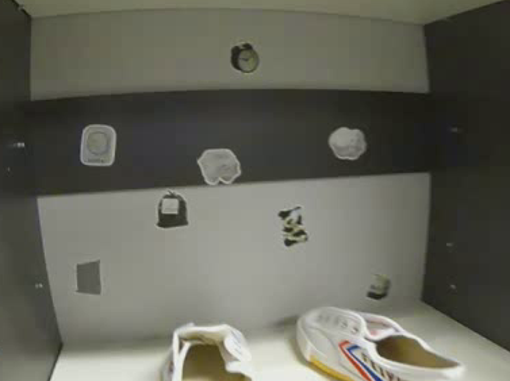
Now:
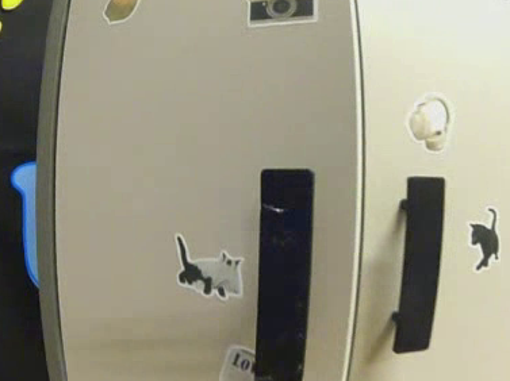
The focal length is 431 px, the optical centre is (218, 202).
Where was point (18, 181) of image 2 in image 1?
out of view
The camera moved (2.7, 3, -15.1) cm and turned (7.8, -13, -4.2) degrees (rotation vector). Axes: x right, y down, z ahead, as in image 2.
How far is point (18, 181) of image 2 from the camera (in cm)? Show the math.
In image 1: out of view, so can't triangulate
Estimated depth ≈ 75.0 cm
